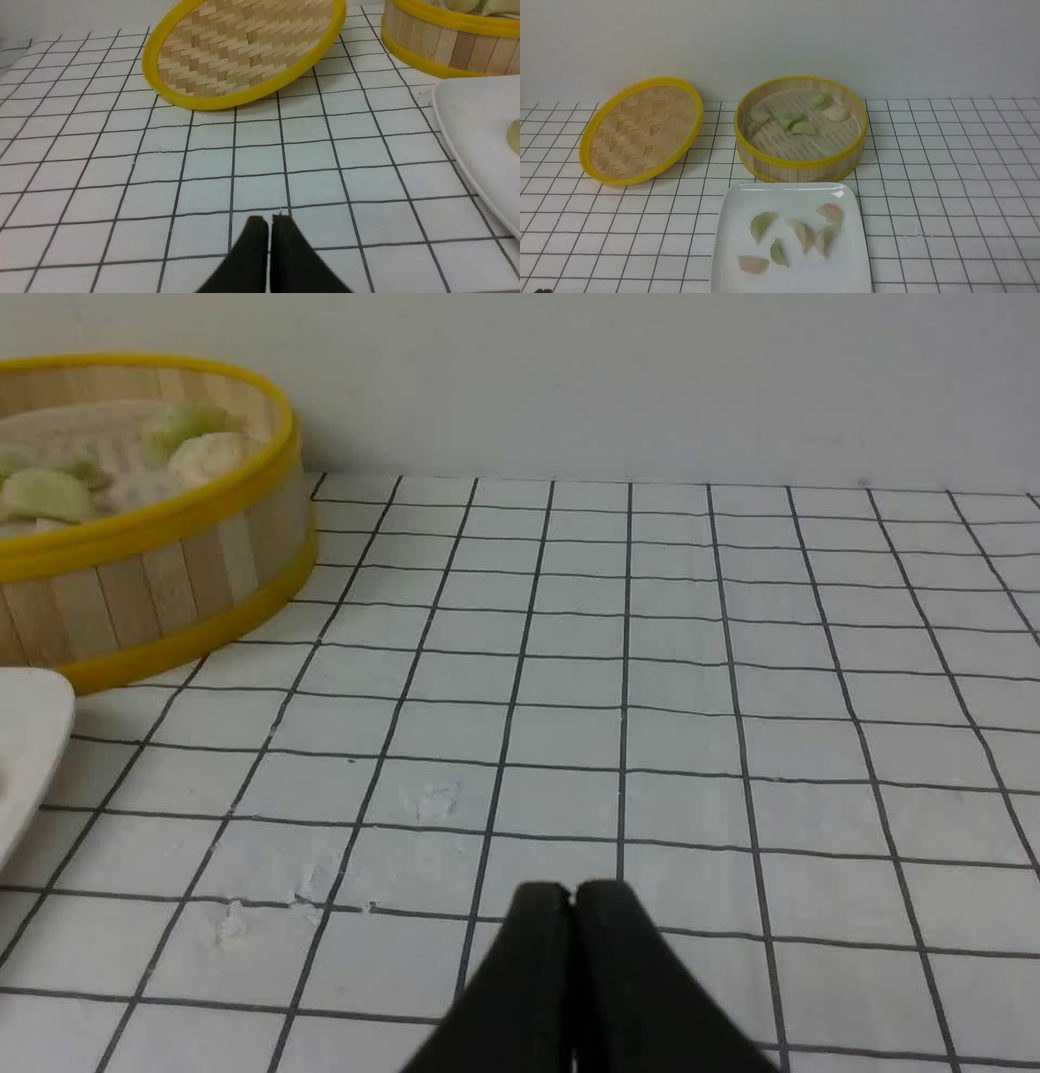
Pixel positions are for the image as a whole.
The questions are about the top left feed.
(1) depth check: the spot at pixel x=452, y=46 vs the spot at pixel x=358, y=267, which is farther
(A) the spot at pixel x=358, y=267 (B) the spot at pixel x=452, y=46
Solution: (B) the spot at pixel x=452, y=46
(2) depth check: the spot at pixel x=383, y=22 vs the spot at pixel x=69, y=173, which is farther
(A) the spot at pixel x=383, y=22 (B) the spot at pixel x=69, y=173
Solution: (A) the spot at pixel x=383, y=22
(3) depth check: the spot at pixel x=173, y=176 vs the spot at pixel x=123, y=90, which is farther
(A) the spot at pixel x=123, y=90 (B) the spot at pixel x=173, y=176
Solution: (A) the spot at pixel x=123, y=90
